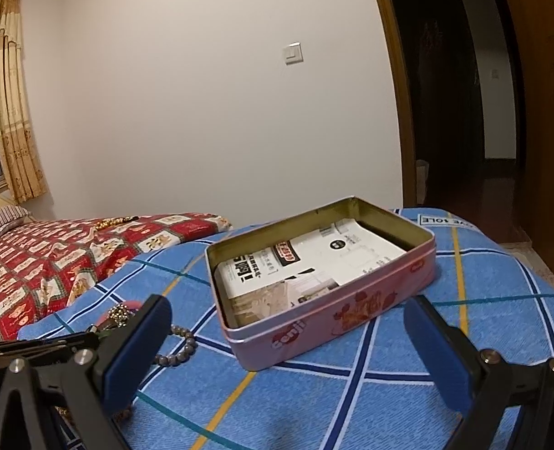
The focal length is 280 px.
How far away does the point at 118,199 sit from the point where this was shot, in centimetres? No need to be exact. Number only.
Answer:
191
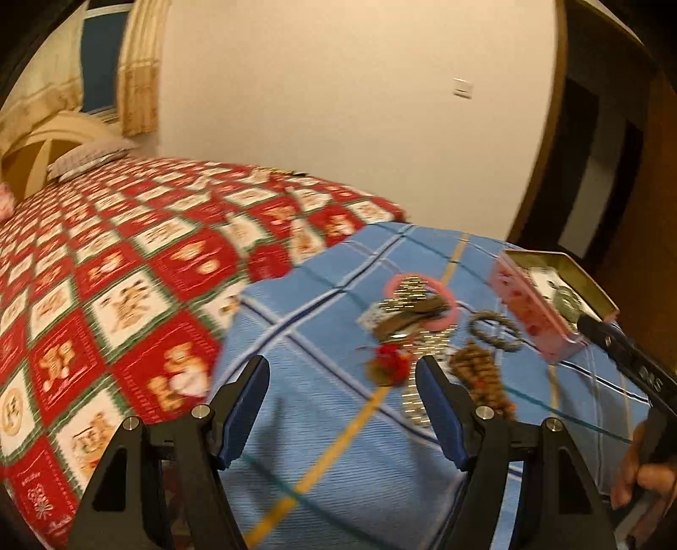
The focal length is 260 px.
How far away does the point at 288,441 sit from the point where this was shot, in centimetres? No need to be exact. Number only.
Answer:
12
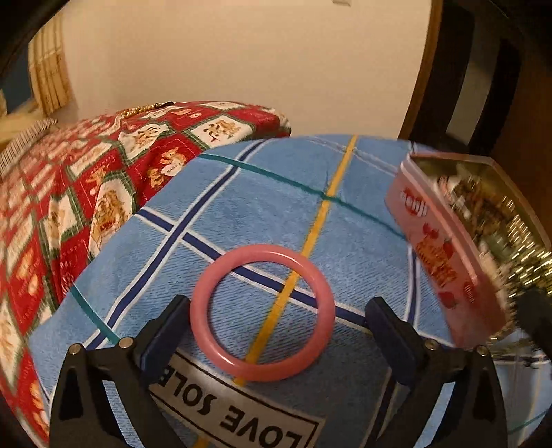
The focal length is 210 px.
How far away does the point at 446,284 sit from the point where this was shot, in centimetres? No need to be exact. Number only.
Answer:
11
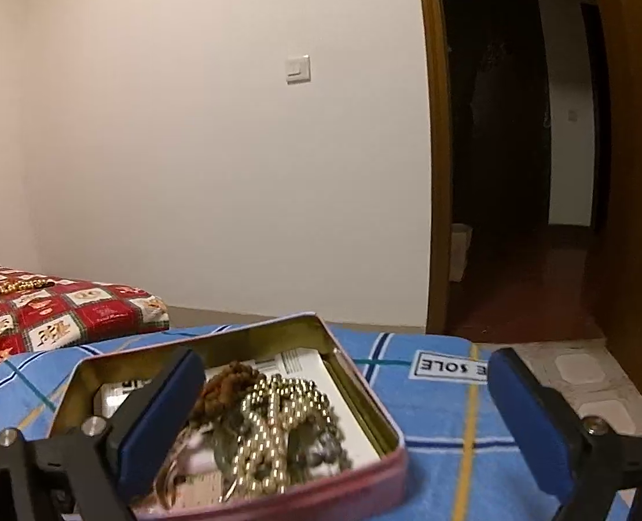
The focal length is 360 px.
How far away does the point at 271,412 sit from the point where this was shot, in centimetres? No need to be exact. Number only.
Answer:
19
